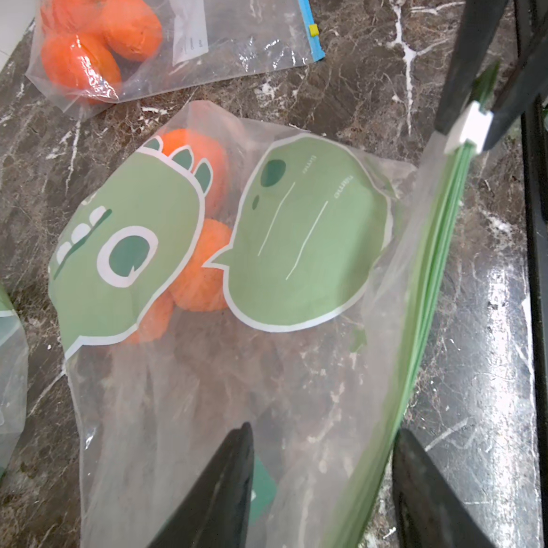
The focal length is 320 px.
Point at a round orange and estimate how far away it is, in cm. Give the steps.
Pixel: (76, 58)
Opposite edges: (76, 95), (86, 34)
Apparent size = √((86 - 76)² + (95 - 34)²) = 62 px
True size ≈ 6.6 cm
Distance = focal length · true size / apparent size = 320 · 6.6 / 62 = 34.1 cm
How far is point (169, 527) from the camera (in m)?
0.061
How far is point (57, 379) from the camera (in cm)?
28.9
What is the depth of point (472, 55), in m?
0.092
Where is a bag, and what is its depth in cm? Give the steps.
Pixel: (136, 40)
Opposite edges: (31, 50), (322, 50)
Apparent size = 322 - 31 = 291 px
True size ≈ 32.3 cm
Distance = focal length · true size / apparent size = 320 · 32.3 / 291 = 35.5 cm
